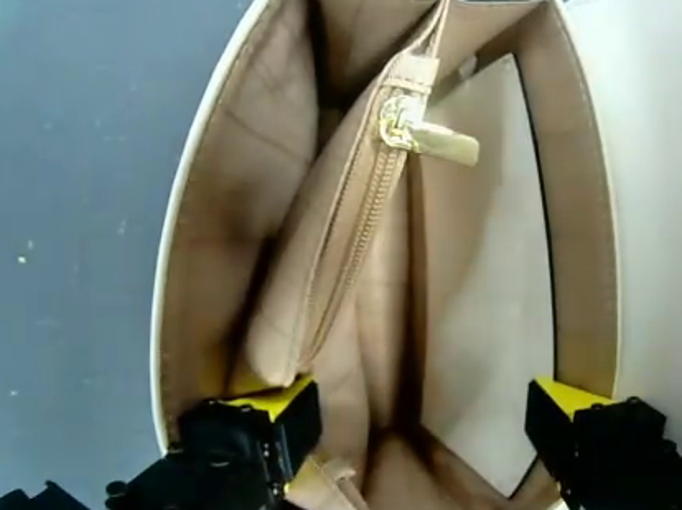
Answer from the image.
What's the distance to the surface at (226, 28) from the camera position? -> Somewhere near 15.2 centimetres.
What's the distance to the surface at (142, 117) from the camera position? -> Somewhere near 14.3 centimetres.
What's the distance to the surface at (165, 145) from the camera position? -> Somewhere near 14.9 centimetres.
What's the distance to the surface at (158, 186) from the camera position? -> Somewhere near 15.0 centimetres.
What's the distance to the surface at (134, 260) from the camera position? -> Somewhere near 14.7 centimetres.
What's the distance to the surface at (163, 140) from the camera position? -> Somewhere near 14.9 centimetres.
